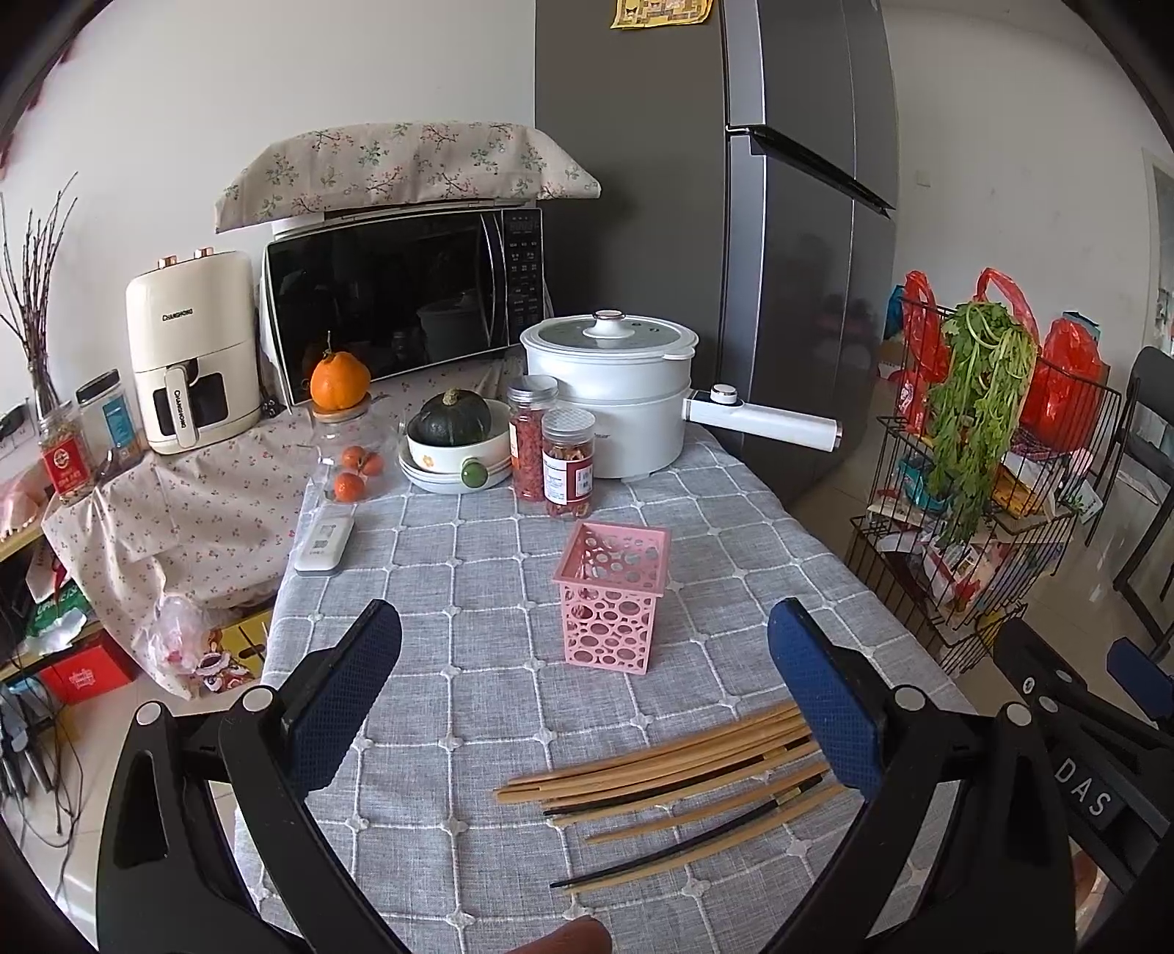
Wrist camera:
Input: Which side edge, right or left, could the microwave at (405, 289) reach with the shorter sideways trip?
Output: Left.
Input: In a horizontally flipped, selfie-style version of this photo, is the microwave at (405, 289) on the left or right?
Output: Right.
